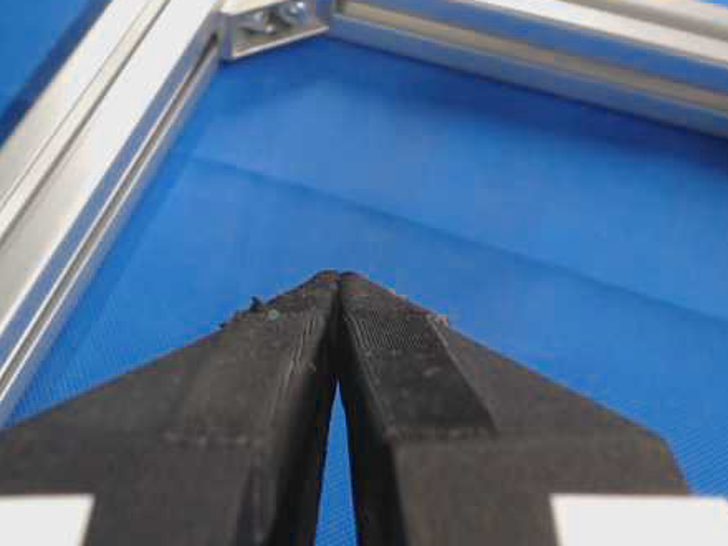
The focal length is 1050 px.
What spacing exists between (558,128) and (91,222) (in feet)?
0.49

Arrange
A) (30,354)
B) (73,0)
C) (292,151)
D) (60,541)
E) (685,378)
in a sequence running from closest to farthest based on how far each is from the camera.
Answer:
(60,541), (30,354), (685,378), (292,151), (73,0)

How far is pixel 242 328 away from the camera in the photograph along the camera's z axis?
11.6 cm

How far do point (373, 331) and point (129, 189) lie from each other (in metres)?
0.18

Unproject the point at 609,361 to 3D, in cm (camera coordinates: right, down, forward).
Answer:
(6.4, 2.3, 27.8)

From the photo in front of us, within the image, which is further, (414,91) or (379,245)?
(414,91)

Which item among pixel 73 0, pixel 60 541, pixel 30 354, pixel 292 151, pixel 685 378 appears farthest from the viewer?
pixel 73 0

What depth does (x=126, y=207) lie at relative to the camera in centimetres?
28.4

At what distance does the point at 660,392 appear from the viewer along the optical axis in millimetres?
273

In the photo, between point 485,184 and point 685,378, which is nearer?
point 685,378

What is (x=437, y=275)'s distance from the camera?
28.9 cm

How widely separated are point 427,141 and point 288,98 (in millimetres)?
45

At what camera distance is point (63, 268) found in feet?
0.84

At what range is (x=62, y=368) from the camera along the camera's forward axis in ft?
0.84

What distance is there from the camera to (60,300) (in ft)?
0.84

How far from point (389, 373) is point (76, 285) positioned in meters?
0.18

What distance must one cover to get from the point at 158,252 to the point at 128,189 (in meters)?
0.02

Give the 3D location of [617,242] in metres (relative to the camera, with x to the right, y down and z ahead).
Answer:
(0.073, -0.009, 0.304)

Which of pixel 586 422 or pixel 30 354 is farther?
pixel 30 354

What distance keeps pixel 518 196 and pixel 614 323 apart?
0.05m

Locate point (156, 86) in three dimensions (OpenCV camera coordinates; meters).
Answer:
(-0.057, -0.051, 0.287)

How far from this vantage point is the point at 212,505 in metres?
0.07

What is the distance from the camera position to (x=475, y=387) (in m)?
0.09
